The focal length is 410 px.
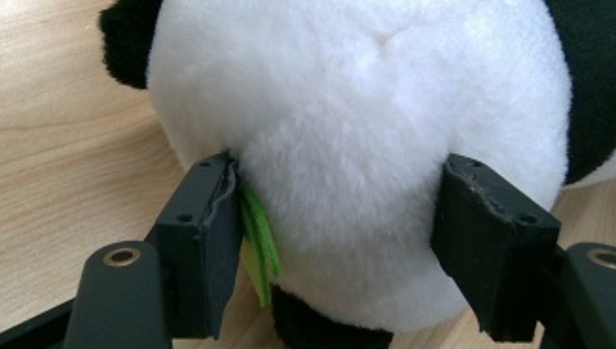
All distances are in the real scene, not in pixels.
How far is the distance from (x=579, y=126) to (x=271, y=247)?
103 mm

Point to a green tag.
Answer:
(258, 243)

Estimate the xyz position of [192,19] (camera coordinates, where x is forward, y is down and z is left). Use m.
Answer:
(0.111, -0.042, 0.031)

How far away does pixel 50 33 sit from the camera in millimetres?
177

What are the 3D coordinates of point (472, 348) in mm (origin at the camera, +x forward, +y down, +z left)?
(169, 71, -67)

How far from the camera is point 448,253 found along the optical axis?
0.296ft

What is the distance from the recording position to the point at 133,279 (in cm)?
6.3

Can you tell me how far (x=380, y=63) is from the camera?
0.338ft

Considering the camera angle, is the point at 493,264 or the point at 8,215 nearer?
the point at 493,264

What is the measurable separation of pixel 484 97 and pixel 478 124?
15mm

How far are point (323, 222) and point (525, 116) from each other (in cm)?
5.7

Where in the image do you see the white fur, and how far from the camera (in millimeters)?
(366, 101), 102 millimeters

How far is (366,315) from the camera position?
0.395ft

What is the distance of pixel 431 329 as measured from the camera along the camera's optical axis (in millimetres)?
167

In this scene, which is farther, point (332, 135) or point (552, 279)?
point (332, 135)

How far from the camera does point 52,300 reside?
0.405ft

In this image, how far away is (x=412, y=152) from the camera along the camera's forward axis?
0.098 m

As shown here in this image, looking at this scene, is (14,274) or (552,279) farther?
(14,274)

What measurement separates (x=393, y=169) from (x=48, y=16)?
0.175 metres
